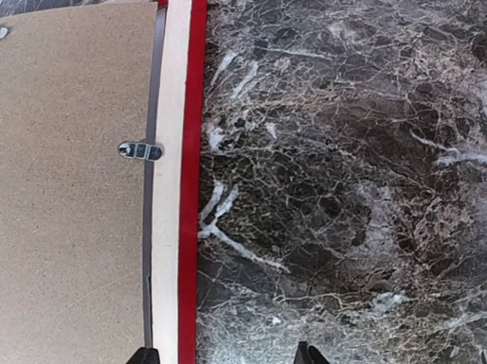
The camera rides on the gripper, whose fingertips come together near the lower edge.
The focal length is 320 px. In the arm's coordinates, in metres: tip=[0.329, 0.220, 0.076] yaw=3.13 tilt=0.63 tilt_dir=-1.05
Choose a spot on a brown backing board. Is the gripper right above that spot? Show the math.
Brown backing board: pixel (37, 199)
Going straight down, the gripper lands at: (271, 313)
Error right in the picture ≈ -0.107 m
Error up in the picture ≈ 0.056 m
Picture right, in the arm's axes = (cos(yaw), sin(yaw)) = (cos(3.13), sin(3.13)) = (-1.000, 0.012)
Picture up, in the arm's axes = (-sin(yaw), cos(yaw)) = (-0.012, -1.000)
Move = error right × picture right + error up × picture up = -0.107 × (-1.000, 0.012) + 0.056 × (-0.012, -1.000) = (0.106, -0.057) m
New position = tip + move = (0.329, 0.220) + (0.106, -0.057) = (0.435, 0.163) m
Distance to move = √(0.106² + (-0.057)²) = 0.120 m
Lined up (within 0.02 m)? 0.120 ≥ 0.02, so no
